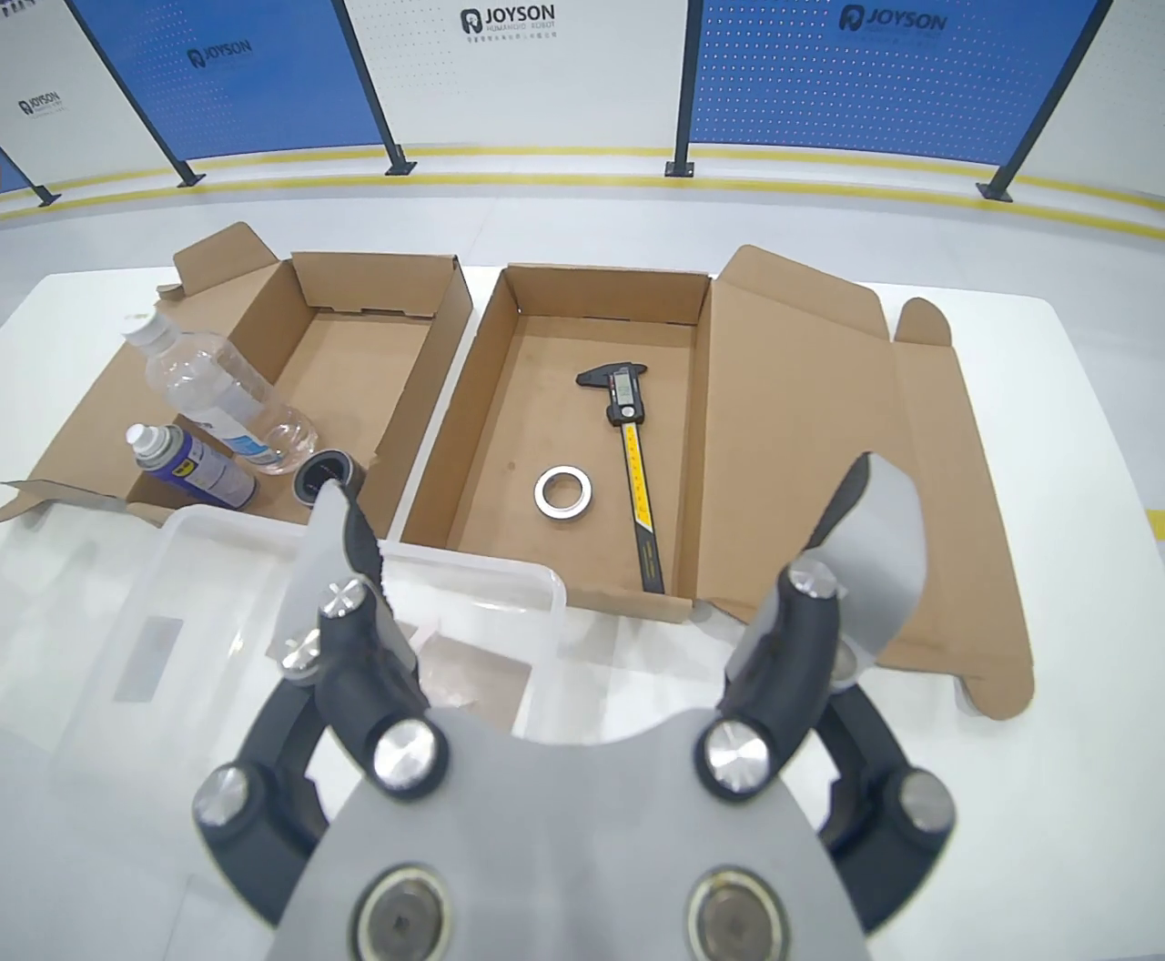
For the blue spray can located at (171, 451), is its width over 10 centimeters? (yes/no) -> no
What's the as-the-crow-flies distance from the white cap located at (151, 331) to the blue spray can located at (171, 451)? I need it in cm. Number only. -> 10.3
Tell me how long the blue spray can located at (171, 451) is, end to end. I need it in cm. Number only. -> 10.8
